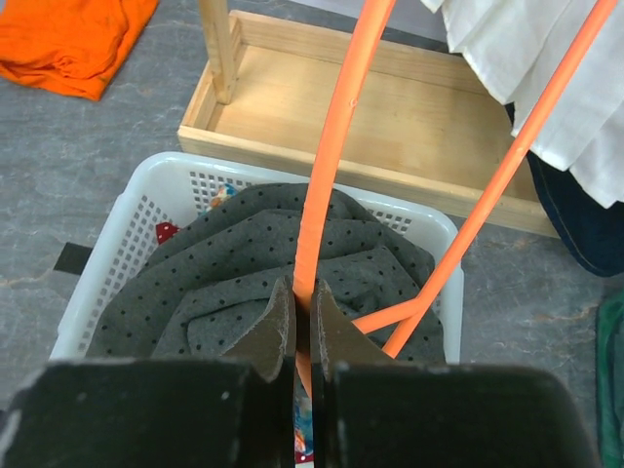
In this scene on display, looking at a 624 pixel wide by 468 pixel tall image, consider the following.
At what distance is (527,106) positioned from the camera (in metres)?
0.357

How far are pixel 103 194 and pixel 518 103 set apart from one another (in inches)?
19.79

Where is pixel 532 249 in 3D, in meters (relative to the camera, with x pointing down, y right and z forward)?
(0.019, 0.299, 0.508)

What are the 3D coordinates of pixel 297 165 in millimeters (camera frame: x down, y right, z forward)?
(-88, -16, 485)

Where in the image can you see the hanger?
(336, 146)

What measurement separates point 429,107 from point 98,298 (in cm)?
50.8

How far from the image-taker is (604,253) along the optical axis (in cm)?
41.2

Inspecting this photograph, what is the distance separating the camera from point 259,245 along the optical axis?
34.8cm

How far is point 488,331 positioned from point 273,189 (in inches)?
12.30

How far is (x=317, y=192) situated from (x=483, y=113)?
0.563m

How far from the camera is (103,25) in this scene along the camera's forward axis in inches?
22.65

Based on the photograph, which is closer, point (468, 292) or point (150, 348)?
point (150, 348)

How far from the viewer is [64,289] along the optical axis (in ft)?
1.470

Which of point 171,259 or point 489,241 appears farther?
point 489,241

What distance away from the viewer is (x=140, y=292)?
35.3cm

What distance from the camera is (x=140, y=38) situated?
0.601m

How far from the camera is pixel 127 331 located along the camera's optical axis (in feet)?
1.142
